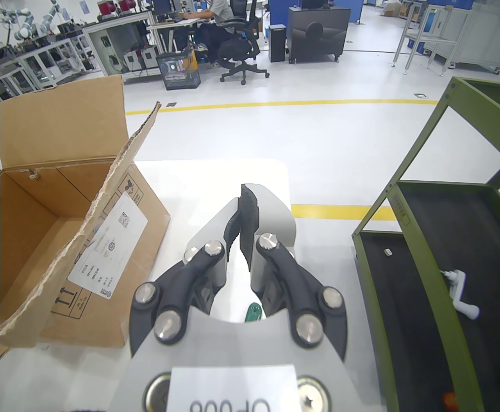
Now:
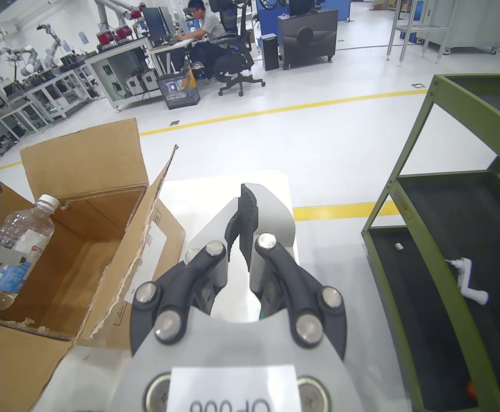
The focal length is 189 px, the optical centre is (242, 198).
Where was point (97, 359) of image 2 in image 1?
[58, 350]
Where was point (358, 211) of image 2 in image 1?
[350, 213]
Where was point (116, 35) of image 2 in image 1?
[119, 7]
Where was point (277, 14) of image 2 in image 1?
[288, 5]
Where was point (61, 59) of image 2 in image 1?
[59, 26]
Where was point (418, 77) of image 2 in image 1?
[421, 88]
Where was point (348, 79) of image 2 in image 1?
[352, 81]
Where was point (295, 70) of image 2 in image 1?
[301, 65]
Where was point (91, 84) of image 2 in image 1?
[87, 56]
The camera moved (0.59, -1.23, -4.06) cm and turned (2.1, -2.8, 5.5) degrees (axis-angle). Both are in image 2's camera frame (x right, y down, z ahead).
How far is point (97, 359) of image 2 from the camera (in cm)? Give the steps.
In image 1: (58, 350)
Lens distortion: too large to triangulate
Depth ≈ 30.7 cm
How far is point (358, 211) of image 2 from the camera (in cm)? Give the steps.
In image 1: (350, 213)
Lens distortion: small
Without the rotation = (350, 213) rotated by (-2.1, 2.8, -5.5) degrees = (364, 209)
Shift in x = 364 - 358 = 6 px, too small to triangulate
Depth ≈ 106.2 cm
